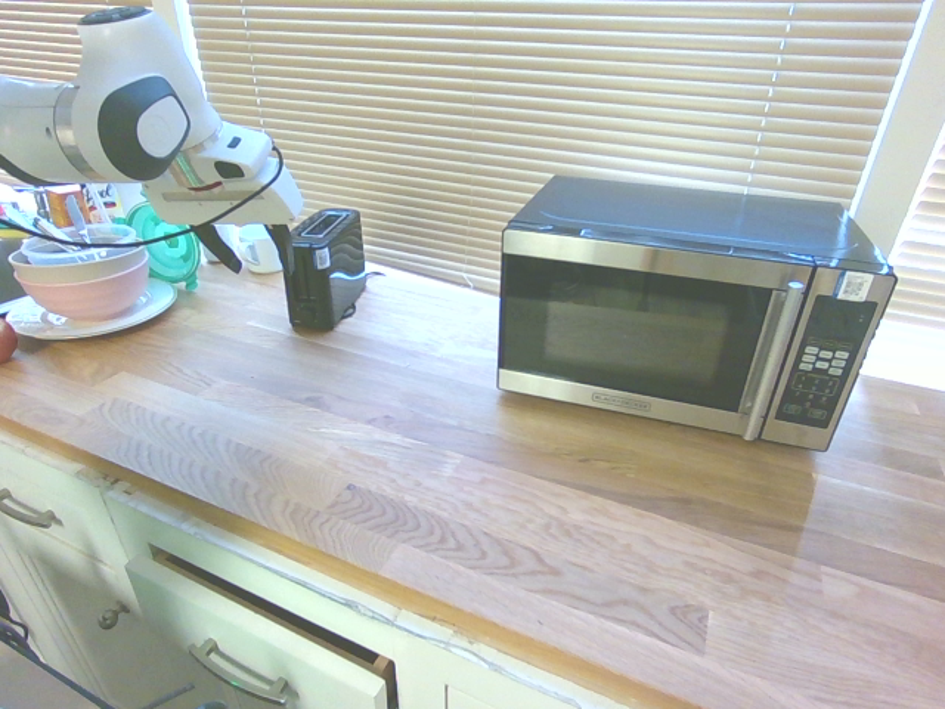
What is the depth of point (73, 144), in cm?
53.6
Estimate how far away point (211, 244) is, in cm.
79.5
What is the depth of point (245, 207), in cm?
71.9
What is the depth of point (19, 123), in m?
0.542
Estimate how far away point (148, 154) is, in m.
0.556
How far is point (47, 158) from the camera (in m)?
0.554
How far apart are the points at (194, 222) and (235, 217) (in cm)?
6.6
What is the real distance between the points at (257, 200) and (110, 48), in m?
0.205
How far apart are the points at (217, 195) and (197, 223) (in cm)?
7.6
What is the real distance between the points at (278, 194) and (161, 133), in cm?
14.4
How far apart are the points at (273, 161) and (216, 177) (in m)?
0.067
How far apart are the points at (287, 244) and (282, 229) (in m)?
0.025
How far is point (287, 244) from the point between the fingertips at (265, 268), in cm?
7.1
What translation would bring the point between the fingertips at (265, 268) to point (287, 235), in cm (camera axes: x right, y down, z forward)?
4.8, -3.5, -5.2
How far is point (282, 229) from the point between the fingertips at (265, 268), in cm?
9.2
